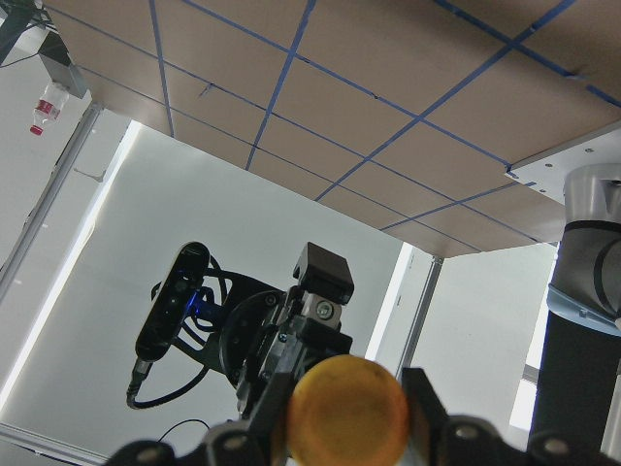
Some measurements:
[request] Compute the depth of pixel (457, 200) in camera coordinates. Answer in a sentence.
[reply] The picture puts pixel (457, 200) at a depth of 103.5 centimeters.
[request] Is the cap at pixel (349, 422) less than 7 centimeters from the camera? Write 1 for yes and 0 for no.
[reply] 0
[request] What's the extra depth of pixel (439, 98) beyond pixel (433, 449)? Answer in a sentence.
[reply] Pixel (439, 98) sits deeper in the scene than pixel (433, 449), by 58.1 centimeters.
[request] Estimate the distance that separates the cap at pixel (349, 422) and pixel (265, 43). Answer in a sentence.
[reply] The direct distance between the cap at pixel (349, 422) and pixel (265, 43) works out to 69.0 centimeters.
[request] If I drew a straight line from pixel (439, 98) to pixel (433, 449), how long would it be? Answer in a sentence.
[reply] The actual distance between pixel (439, 98) and pixel (433, 449) is close to 65.4 centimeters.
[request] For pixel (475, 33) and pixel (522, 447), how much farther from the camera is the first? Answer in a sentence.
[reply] Behind pixel (522, 447), at a greater camera distance, sits pixel (475, 33), by 43.5 centimeters.
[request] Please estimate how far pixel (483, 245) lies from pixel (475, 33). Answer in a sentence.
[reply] The vector from pixel (483, 245) to pixel (475, 33) has a length of 82.0 centimeters.
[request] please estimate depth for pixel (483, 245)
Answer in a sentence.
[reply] The estimated depth of pixel (483, 245) from the camera is 125.8 centimeters.
